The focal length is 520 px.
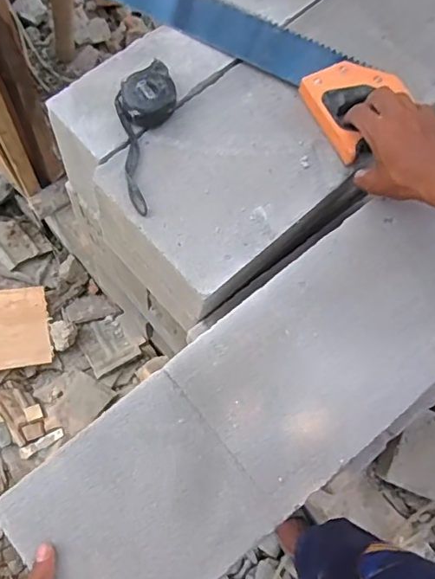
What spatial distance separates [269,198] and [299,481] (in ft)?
1.03

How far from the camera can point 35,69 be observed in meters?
1.61

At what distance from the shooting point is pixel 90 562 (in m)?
0.48

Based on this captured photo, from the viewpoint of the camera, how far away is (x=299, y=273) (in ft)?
1.90

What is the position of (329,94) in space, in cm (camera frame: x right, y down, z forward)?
(13.1, -22.7, 62.6)

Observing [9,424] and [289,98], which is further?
[9,424]

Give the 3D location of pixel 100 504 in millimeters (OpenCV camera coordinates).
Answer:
(-115, 211, 492)

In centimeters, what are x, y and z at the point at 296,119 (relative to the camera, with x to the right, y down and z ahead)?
(9.4, -20.3, 63.7)

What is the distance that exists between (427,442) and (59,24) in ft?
5.04

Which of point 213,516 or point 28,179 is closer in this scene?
point 213,516

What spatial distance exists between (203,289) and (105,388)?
966 mm

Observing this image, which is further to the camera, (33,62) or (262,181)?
(33,62)

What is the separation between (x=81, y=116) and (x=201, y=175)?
0.15 m

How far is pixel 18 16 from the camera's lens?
5.353ft

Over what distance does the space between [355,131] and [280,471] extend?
1.252ft

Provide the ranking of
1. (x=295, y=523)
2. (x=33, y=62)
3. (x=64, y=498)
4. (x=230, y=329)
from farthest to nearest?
(x=33, y=62) → (x=295, y=523) → (x=230, y=329) → (x=64, y=498)

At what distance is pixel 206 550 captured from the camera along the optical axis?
49.3 cm

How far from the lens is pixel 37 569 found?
464 mm

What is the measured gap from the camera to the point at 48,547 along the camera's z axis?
0.48 metres

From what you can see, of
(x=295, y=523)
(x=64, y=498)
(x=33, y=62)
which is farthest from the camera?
(x=33, y=62)

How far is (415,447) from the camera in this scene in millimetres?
1221

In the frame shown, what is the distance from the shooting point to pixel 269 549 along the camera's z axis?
4.413 ft

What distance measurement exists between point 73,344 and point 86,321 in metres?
0.08
